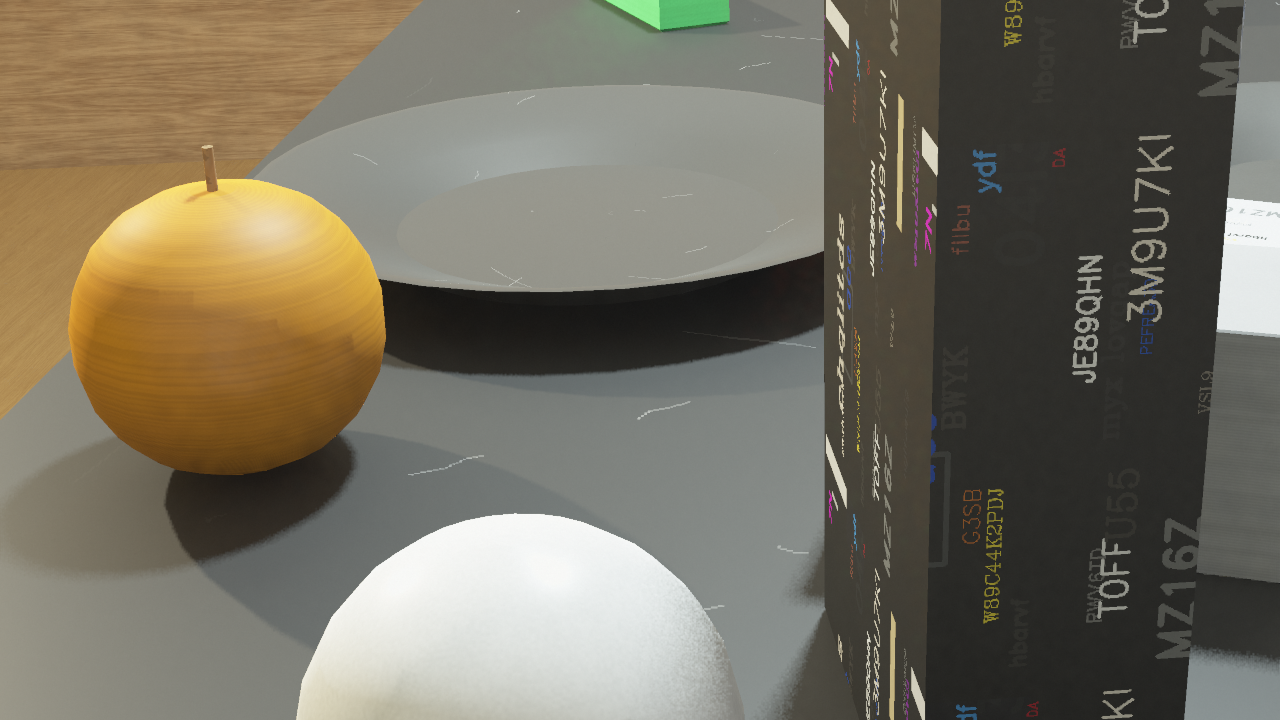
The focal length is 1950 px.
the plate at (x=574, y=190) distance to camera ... 63.3 cm
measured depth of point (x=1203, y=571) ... 39.5 cm
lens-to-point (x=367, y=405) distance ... 49.0 cm
